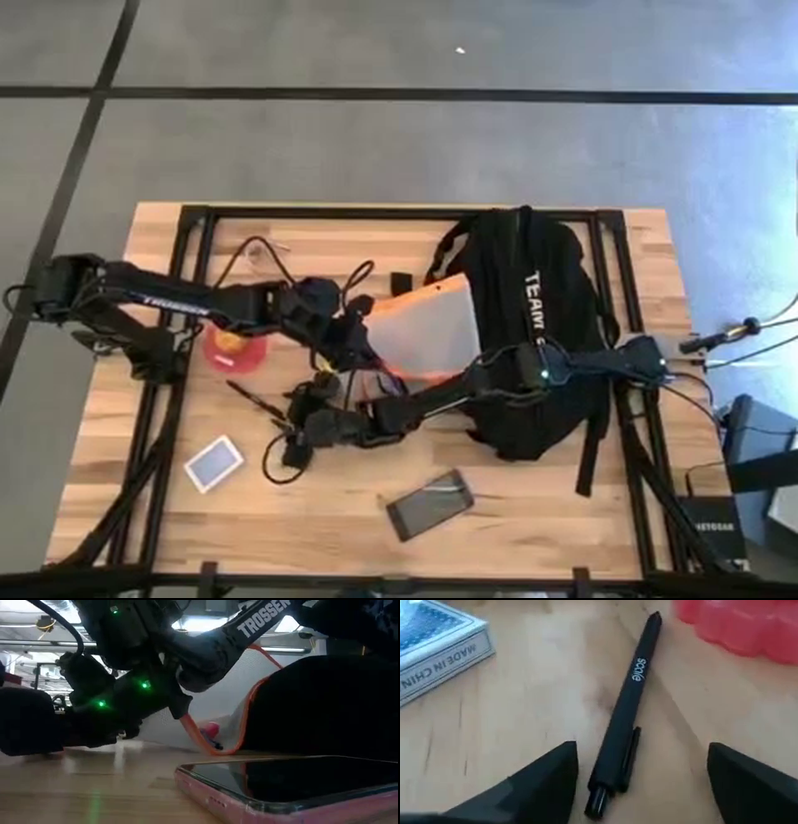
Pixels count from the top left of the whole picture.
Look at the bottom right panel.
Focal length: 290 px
In terms of distance to the camera, between the point at (737, 783) and the black pen at (632, 693) the larger belongs to the black pen at (632, 693).
The Euclidean distance from the card box at (401, 659) to the point at (766, 681) measures 170 mm.
In terms of distance to the camera, between the card box at (401, 659) and the point at (734, 798) the larger belongs to the card box at (401, 659).
